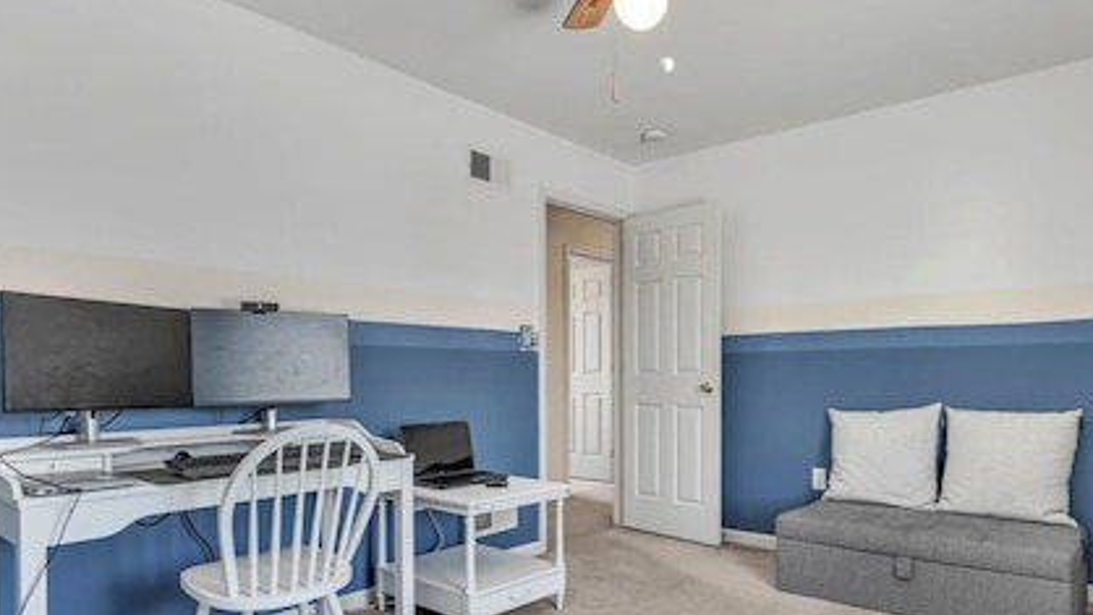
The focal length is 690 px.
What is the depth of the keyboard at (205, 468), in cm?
224.8
